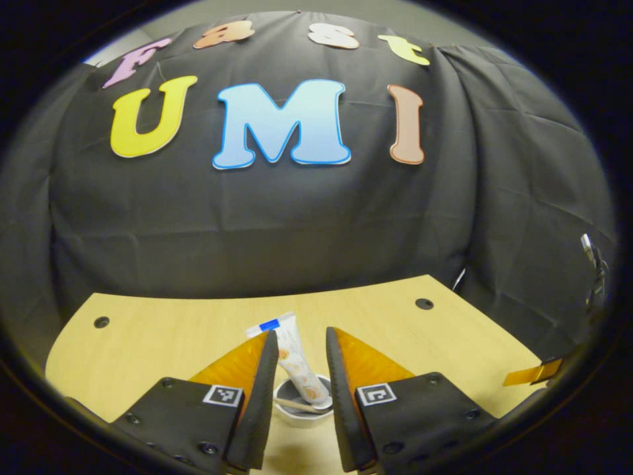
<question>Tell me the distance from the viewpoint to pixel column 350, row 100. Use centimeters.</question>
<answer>54 centimeters.</answer>
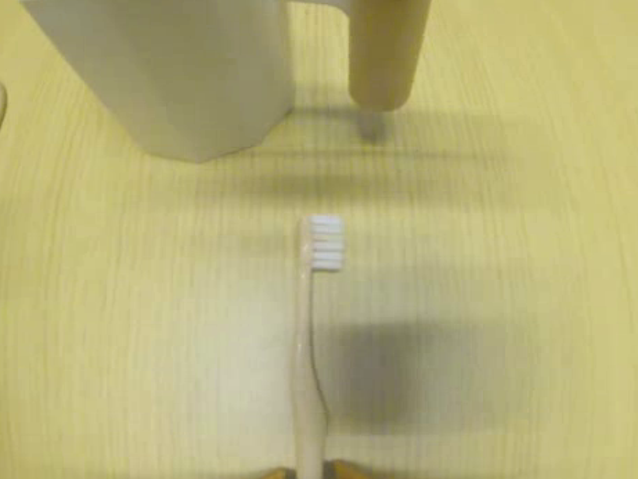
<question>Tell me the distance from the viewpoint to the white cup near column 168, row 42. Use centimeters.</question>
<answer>11 centimeters.</answer>
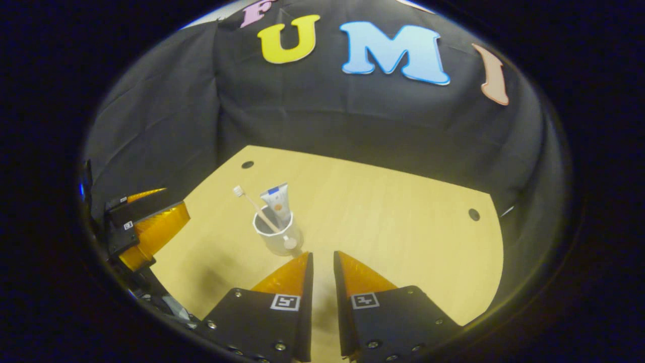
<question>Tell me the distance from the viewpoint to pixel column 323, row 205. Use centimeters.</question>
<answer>46 centimeters.</answer>
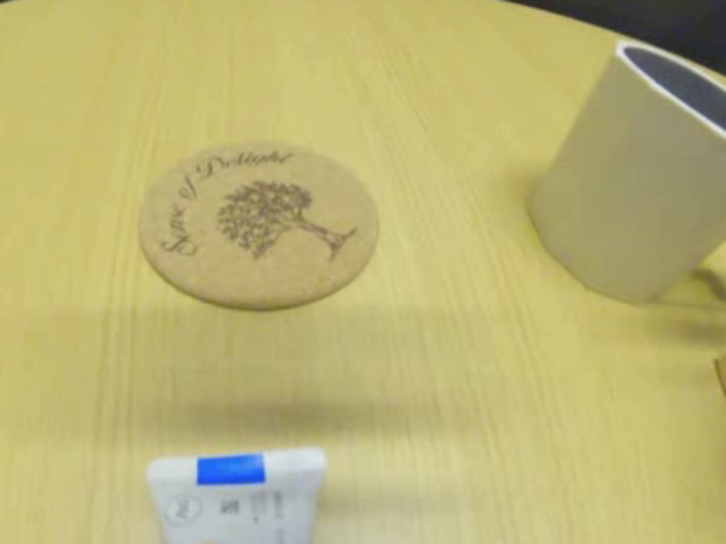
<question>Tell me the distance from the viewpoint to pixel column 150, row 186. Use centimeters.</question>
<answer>24 centimeters.</answer>
